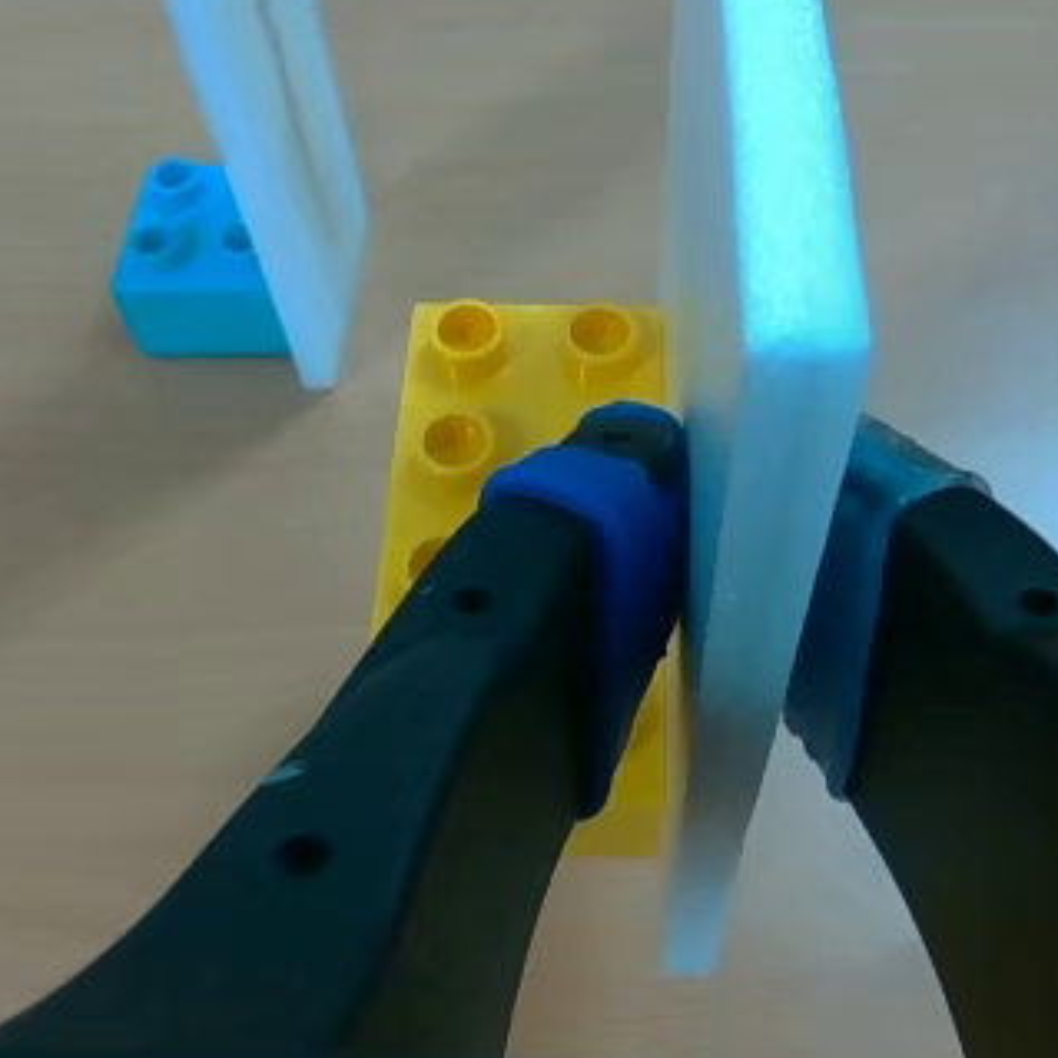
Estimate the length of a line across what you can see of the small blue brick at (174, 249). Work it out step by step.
Actual size ≈ 3.3 cm
Edge pixels: (146, 174), (216, 357)
Apparent size = √((216 − 146)² + (357 − 174)²) = 196 px
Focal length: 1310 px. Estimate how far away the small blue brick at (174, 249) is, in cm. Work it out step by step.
Distance from the camera = focal length × actual size / apparent size = 1310 × 3.3 / 196 = 22.1 cm
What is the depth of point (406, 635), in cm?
9.0
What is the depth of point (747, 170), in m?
0.077
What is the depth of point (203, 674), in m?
0.199
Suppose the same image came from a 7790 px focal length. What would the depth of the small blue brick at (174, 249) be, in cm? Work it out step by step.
Distance from the camera = focal length × actual size / apparent size = 7790 × 3.3 / 196 = 131.2 cm
